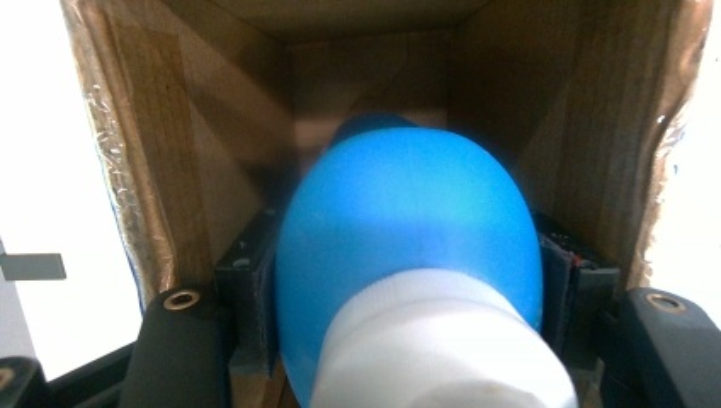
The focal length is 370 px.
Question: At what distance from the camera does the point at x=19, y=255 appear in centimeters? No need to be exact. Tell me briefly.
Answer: Close to 28 cm.

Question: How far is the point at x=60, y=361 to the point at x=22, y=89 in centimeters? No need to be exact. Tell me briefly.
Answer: roughly 22 cm

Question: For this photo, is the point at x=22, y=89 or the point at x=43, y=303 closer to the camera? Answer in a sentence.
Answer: It looks like the point at x=22, y=89 is nearer.

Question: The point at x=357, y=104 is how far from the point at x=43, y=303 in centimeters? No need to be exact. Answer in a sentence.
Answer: It comes to 29 cm.

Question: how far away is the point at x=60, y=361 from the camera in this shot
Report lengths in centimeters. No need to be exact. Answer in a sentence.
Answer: The camera is 30 cm from the point at x=60, y=361.

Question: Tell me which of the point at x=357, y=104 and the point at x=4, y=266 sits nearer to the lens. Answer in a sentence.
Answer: The point at x=357, y=104 is closer.

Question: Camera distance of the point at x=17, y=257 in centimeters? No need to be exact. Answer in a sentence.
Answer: The camera is 28 cm from the point at x=17, y=257.

